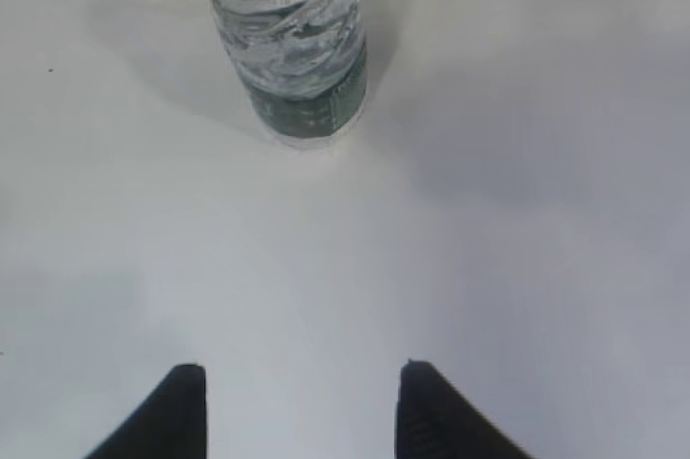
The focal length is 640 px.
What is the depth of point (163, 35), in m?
0.37
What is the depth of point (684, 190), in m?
0.32
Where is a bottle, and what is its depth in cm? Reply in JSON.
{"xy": [286, 9], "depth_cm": 21.8}
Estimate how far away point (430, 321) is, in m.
0.32
